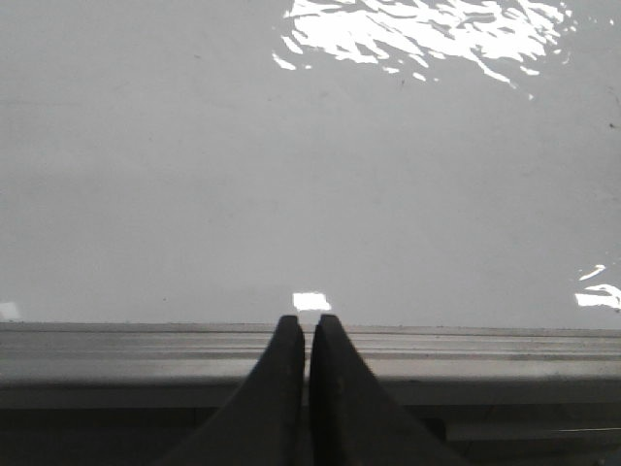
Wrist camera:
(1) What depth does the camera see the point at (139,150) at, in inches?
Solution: 6.5 in
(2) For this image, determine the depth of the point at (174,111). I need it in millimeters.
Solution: 168 mm
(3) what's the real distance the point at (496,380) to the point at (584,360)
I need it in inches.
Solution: 1.5 in
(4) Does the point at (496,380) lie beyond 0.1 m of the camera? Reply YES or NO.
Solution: YES
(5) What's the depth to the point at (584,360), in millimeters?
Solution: 178 mm
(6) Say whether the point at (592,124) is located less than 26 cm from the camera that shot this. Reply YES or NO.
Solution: YES
